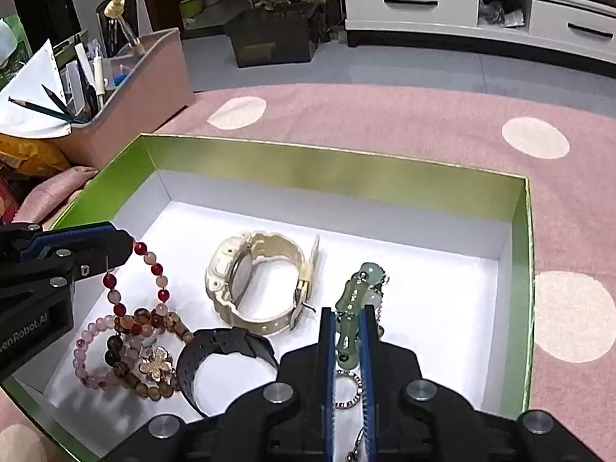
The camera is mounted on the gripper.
Question: How wide is the cream watch, for grasping purposes (m)? A rough figure will do.
Answer: 0.06 m

